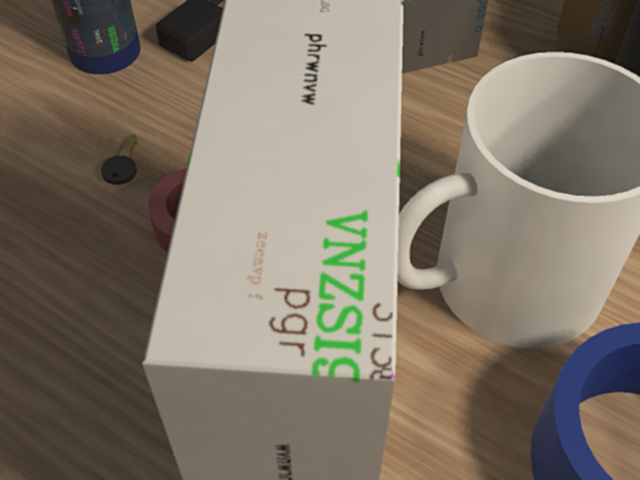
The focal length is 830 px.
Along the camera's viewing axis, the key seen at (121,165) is 48.5 cm out.
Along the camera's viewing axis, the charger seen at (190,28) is 53.4 cm out.
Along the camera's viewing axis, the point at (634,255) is 45.1 cm out.
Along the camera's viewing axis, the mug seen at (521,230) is 34.9 cm out.
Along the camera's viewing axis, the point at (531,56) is 37.6 cm out.
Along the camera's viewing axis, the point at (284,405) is 20.2 cm out.
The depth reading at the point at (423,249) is 45.3 cm.
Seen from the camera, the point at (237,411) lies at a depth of 20.7 cm.
